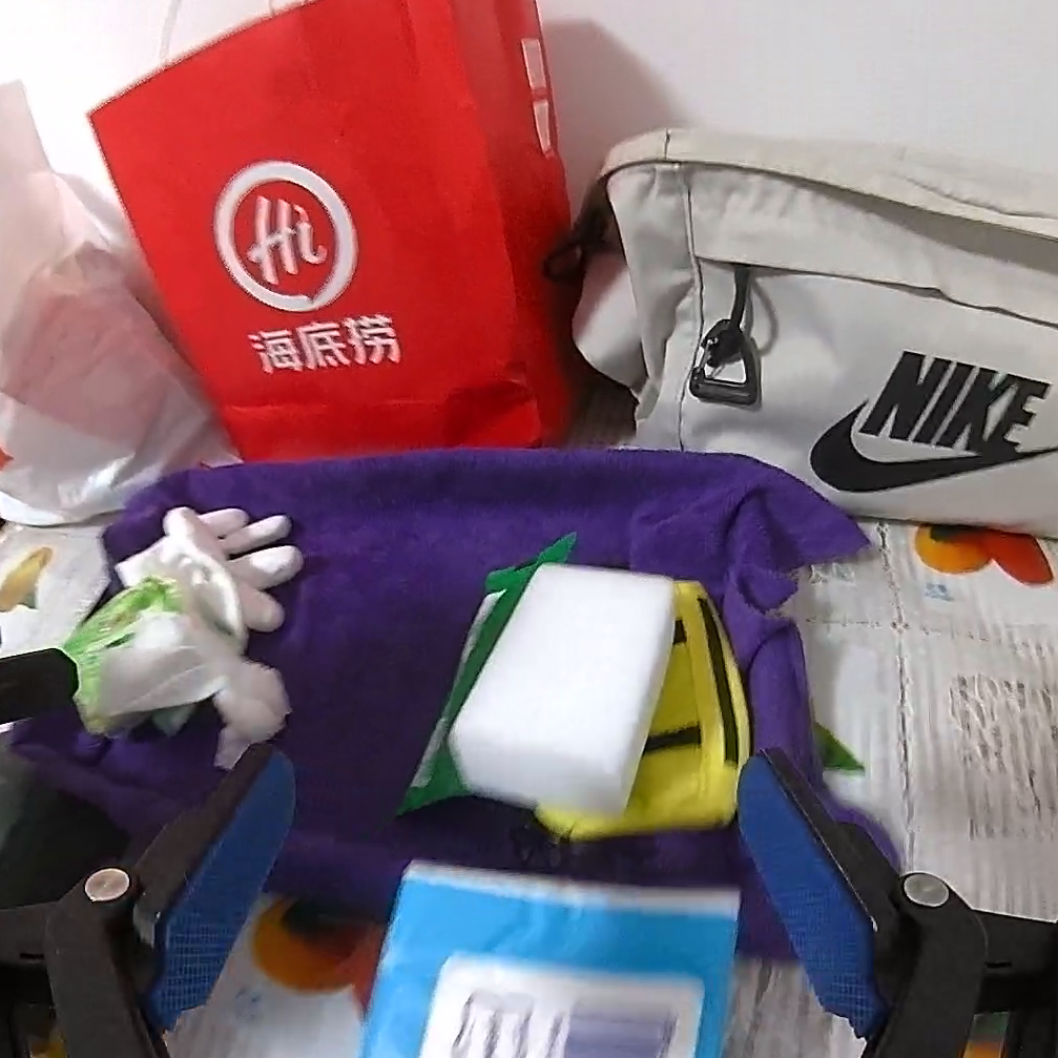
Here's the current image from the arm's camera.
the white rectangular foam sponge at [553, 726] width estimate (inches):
2
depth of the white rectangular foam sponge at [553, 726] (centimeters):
18
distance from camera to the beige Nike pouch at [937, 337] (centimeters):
22
